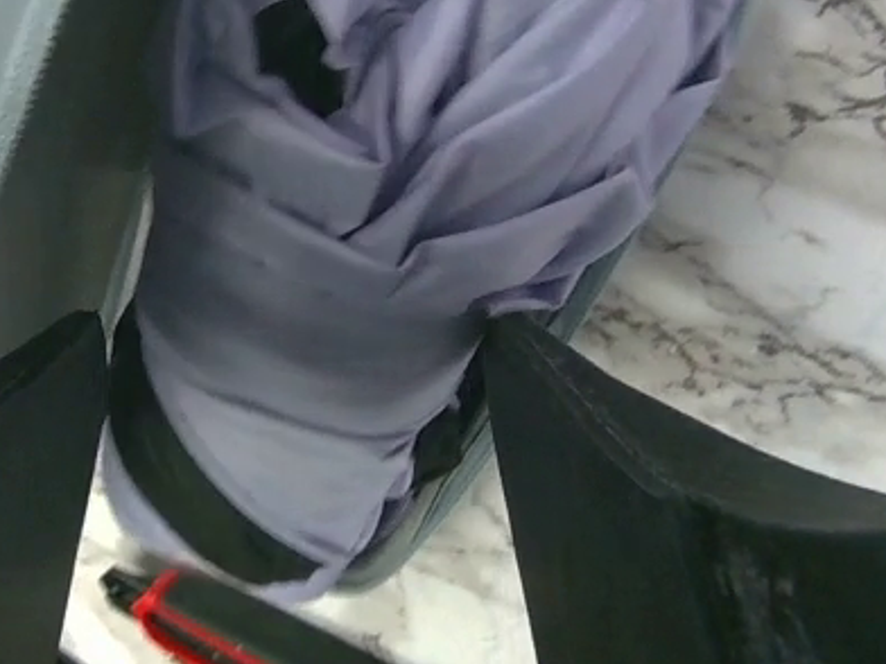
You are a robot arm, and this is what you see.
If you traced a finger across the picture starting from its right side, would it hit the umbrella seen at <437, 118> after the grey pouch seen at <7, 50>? no
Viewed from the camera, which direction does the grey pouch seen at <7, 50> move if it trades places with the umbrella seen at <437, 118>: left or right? right
